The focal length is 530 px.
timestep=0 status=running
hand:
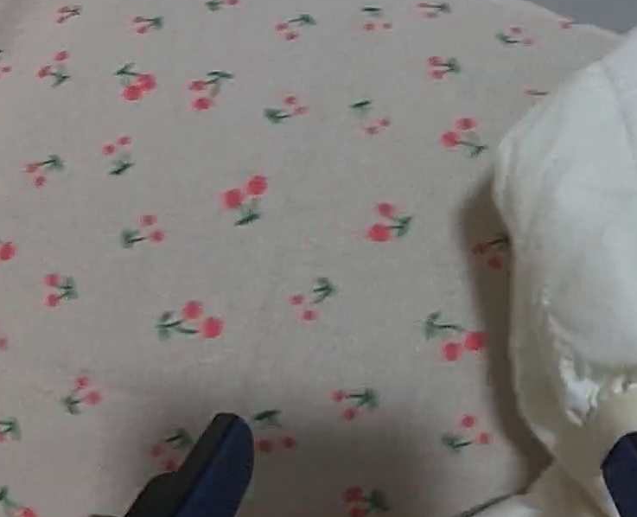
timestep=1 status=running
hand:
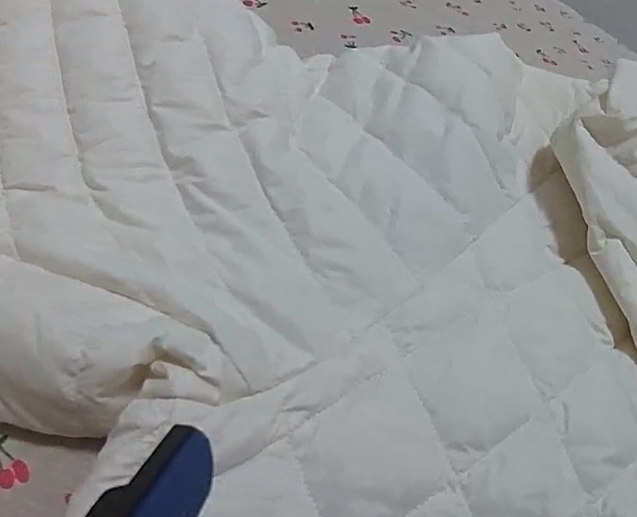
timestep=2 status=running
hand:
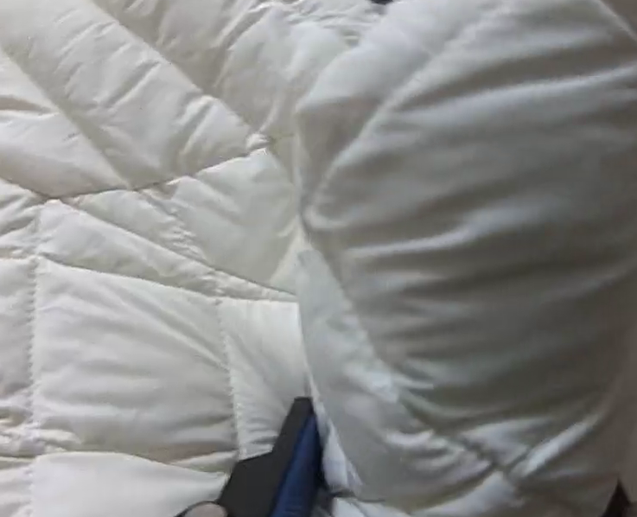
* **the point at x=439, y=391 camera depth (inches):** 2.6
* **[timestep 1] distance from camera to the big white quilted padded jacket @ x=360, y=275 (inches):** 7.6
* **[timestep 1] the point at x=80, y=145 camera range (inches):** 7.1
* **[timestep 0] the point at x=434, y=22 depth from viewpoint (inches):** 6.1
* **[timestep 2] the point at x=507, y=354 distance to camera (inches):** 2.5
